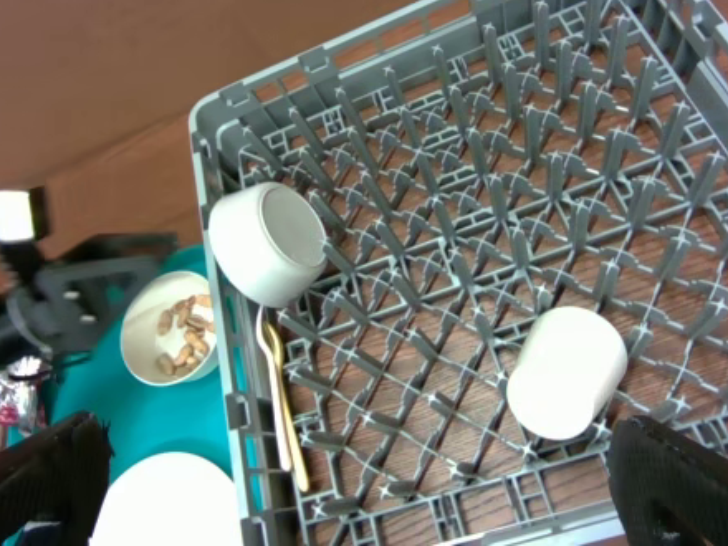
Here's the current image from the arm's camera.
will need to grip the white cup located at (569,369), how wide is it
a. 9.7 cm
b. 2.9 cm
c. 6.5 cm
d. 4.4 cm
c
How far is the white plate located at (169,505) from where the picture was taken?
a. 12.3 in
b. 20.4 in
b
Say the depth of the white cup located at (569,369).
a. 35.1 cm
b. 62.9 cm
a
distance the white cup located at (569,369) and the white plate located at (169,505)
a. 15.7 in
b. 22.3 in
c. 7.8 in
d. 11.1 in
a
